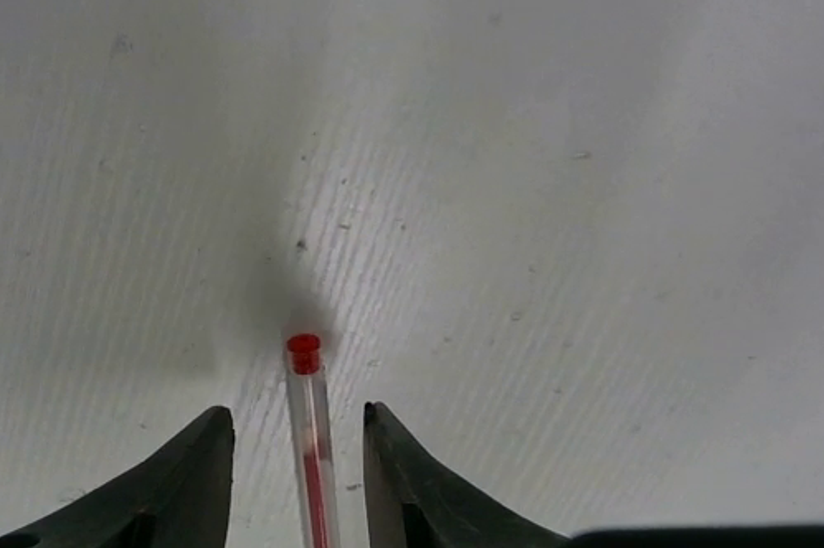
Is the red pen less than 3cm from where the fingers end?
A: No B: Yes
B
